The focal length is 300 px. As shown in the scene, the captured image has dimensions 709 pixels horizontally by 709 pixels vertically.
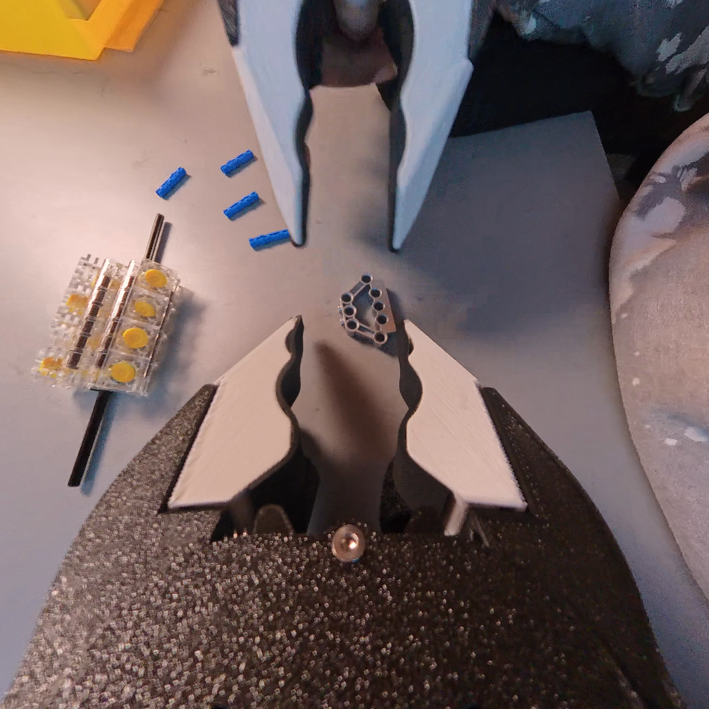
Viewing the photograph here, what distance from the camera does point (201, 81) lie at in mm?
223

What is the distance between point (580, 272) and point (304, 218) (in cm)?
16.3

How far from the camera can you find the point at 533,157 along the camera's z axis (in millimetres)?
203

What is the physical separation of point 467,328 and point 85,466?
7.93 inches

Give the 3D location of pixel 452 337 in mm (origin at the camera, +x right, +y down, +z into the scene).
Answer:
(54, -9, 164)

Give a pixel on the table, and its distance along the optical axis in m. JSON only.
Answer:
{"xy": [479, 237], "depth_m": 0.183}

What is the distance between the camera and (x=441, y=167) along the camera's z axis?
20.0cm

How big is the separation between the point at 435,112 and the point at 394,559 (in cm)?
13.4

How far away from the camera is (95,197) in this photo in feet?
0.624

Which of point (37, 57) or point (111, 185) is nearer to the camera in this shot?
point (111, 185)

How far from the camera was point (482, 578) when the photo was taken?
4.8cm

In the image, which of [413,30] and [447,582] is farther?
[413,30]

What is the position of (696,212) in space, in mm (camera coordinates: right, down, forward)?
(171, -71, 149)

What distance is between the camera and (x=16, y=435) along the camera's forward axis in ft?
0.477

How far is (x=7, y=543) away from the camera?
131mm

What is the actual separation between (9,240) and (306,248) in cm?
17.9

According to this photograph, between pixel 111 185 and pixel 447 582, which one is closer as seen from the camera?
pixel 447 582

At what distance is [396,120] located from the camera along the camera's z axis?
110 mm

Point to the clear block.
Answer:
(111, 326)

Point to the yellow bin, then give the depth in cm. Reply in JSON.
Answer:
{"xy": [76, 27], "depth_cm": 20.4}
